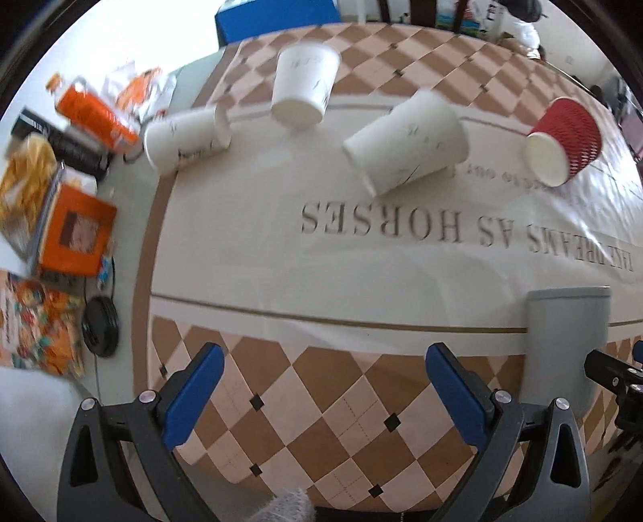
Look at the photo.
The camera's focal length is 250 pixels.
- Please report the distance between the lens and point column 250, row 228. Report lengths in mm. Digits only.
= 228
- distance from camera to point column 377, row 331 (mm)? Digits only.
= 193
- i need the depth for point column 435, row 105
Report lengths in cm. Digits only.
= 14.1
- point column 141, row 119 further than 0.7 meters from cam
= no
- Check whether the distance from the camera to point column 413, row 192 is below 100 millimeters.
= no
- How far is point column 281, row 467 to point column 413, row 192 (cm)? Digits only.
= 29.2
